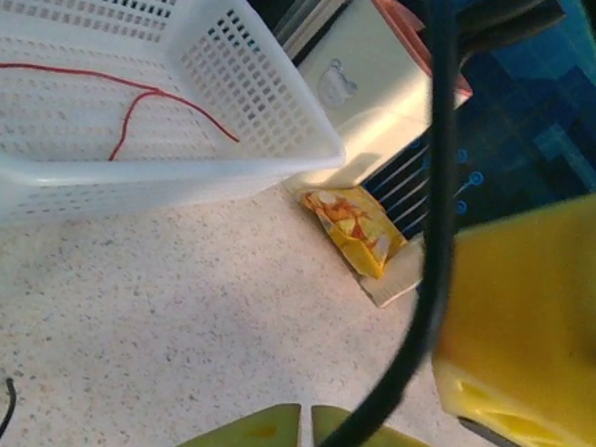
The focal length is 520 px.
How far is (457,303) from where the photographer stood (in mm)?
65

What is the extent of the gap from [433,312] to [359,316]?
0.492m

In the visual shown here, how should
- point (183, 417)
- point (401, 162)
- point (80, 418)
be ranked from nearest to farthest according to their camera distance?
1. point (80, 418)
2. point (183, 417)
3. point (401, 162)

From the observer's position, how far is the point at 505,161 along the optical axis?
0.649 meters

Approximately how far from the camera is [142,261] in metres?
0.390

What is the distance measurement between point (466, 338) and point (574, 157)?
0.625 meters

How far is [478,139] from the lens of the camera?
2.186 ft

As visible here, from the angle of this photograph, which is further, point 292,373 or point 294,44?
point 294,44

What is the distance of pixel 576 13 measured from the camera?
59.1 centimetres

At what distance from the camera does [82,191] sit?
30.1 cm

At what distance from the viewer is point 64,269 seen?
34.2 centimetres

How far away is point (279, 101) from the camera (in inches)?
20.39

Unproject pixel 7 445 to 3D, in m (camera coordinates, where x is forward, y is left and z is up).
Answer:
(0.259, 0.150, -0.114)

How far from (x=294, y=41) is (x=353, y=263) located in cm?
39.2

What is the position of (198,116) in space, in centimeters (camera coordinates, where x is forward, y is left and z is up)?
(53.9, 10.3, 11.1)

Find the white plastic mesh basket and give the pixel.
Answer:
(140, 181)

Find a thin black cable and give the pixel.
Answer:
(438, 169)

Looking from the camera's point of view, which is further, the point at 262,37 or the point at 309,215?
the point at 309,215

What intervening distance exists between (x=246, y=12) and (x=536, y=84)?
1.156 ft
